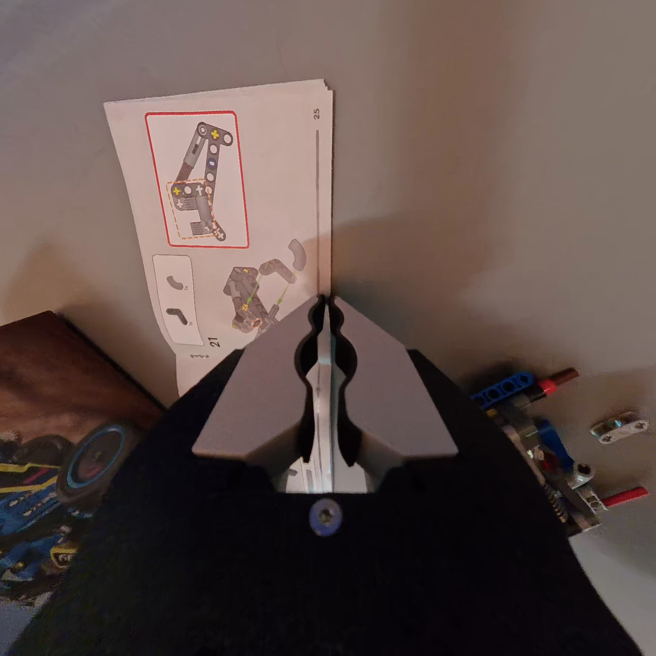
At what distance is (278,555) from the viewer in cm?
4.5

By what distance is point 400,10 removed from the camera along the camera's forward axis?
0.103 m

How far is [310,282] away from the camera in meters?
0.148

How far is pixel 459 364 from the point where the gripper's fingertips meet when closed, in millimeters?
83

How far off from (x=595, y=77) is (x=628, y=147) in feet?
0.099

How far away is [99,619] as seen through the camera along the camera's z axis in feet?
0.128

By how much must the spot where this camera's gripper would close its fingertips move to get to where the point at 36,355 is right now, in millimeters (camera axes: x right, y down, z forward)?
(-168, 30, 5)

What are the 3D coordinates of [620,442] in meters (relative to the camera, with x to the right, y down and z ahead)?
(0.172, 0.067, 0.162)

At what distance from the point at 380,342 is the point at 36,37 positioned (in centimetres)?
20.2

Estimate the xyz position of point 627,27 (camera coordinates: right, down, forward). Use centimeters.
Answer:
(10.5, -10.6, 9.7)

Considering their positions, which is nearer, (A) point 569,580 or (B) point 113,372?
(A) point 569,580

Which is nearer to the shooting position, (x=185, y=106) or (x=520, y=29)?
(x=520, y=29)

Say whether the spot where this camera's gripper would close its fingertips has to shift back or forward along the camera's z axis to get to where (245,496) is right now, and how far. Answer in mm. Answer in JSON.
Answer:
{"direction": "back", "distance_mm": 99}

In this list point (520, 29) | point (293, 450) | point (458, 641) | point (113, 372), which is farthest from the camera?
point (113, 372)

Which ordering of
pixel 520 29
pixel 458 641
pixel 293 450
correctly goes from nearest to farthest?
pixel 458 641, pixel 293 450, pixel 520 29

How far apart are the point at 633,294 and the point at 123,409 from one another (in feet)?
0.949

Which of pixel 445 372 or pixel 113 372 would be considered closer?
pixel 445 372

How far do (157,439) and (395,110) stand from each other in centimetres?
14.6

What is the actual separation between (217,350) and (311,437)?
11.5 centimetres

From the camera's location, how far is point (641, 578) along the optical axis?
0.672 feet

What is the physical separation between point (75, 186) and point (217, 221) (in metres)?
0.080

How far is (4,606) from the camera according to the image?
10.7cm

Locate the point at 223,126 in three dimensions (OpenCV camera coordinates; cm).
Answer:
(-4.8, -9.2, 12.6)

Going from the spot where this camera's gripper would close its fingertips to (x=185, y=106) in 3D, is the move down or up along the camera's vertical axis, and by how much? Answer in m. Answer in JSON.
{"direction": "up", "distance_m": 0.086}

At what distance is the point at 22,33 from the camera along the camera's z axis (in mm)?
122

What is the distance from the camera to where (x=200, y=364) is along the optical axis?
17.9 centimetres

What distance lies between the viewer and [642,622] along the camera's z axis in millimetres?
225
